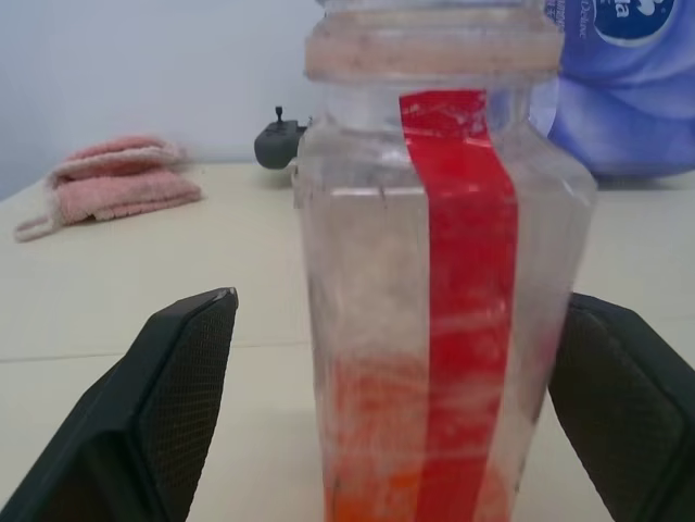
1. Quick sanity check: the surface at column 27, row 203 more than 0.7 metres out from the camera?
No.
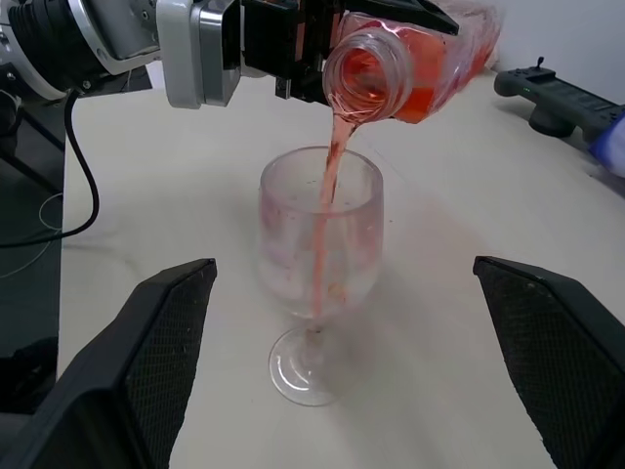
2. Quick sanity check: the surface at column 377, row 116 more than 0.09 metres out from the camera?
Yes.
